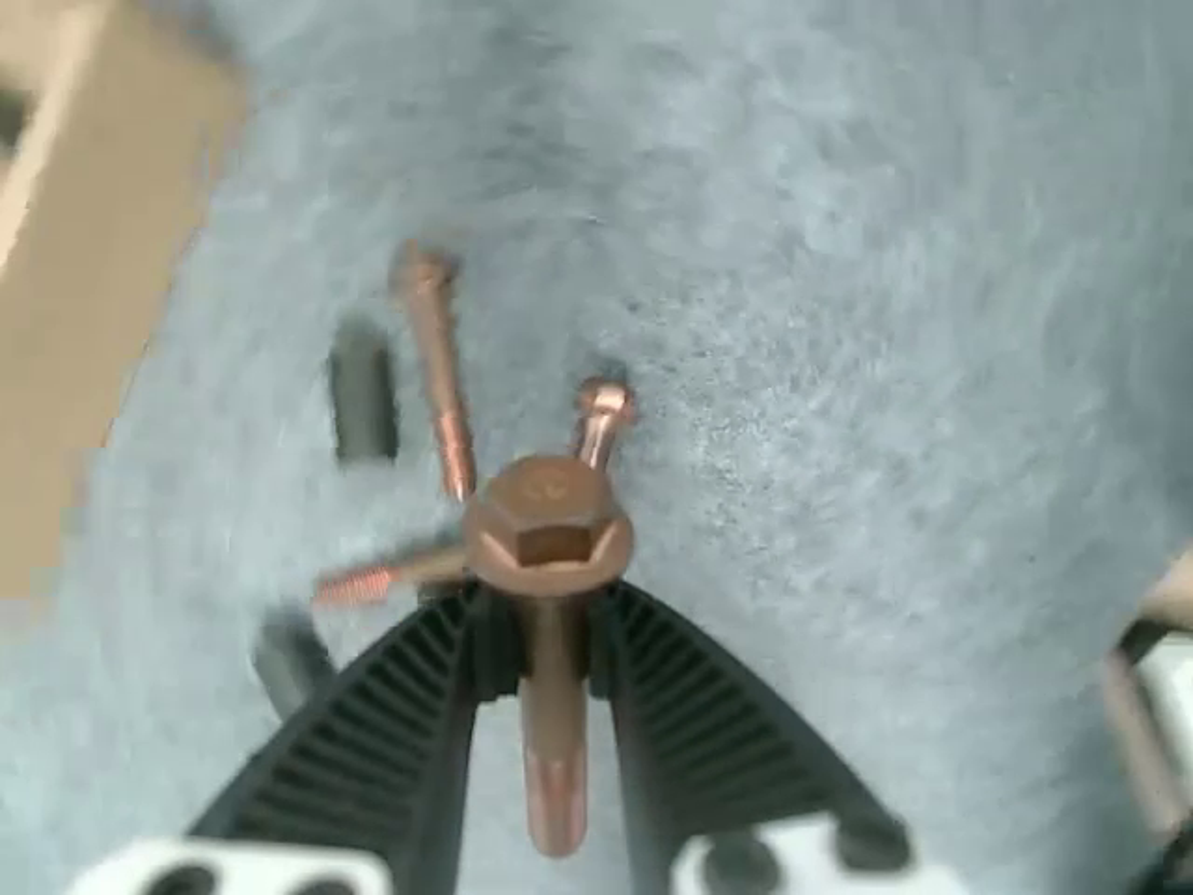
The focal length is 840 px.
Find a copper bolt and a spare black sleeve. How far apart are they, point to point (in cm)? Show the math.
Copper bolt: at (547, 532), depth ≈ 10.2 cm
Spare black sleeve: at (362, 399), depth ≈ 24.5 cm
Gap in the image plane ≈ 6.6 cm
Depth gap = 24.5 − 10.2 = 14.3 cm
Total distance = √(gap in the image plane² + depth gap²) = √(6.6² + 14.3²) = 15.7 cm
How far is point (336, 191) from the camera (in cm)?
25.7
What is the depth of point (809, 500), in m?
0.253
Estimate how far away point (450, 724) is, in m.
0.098
